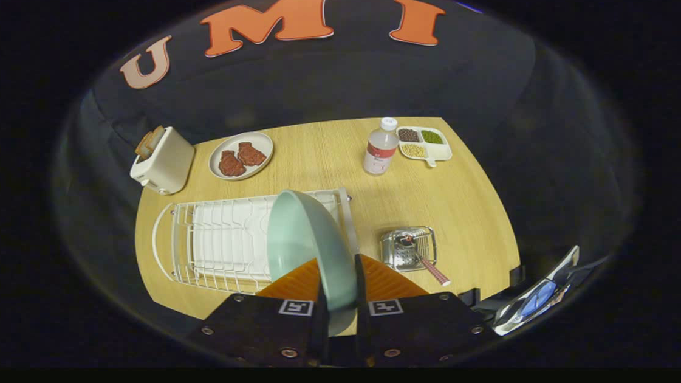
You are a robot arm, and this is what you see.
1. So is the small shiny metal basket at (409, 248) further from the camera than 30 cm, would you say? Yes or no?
yes
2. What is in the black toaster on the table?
The toaster is white, and it has bread in it.
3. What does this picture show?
A robot-style gripper is holding a pale green bowl above a dish rack on a wooden table set with food and kitchen items.
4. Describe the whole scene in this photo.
A gripper with orange fingers holds a pale green bowl over a white wire dish rack on a light wooden table. Around it are a white toaster with bread, a plate with two reddish-brown pieces of food, a bottle, a divided white dish and a small shiny metal item. Dark cloth hangs behind the table, with large orange letters along the top.
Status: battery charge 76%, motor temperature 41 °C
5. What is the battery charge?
The battery charge is 76%.
